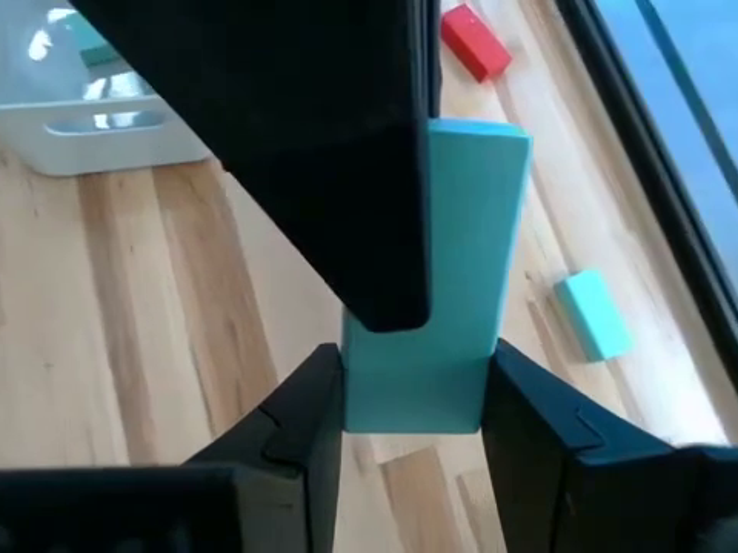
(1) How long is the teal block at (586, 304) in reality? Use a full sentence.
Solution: Measured along its longest side, the teal block at (586, 304) is about 6 cm.
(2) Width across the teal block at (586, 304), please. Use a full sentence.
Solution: The estimated width of the teal block at (586, 304) is 3 cm.
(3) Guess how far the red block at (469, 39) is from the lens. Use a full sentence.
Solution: The photo places the red block at (469, 39) at a depth of 39 cm.
